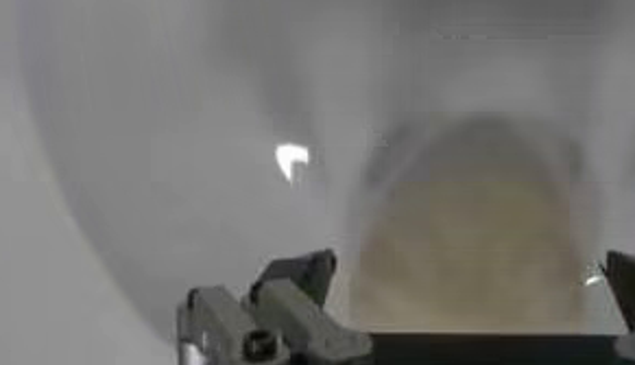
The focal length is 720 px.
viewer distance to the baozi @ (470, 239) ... 10.1 inches
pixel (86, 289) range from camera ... 11.2 inches
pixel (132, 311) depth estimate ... 11.2 inches
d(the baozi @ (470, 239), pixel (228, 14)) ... 4.6 inches
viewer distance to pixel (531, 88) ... 9.6 inches
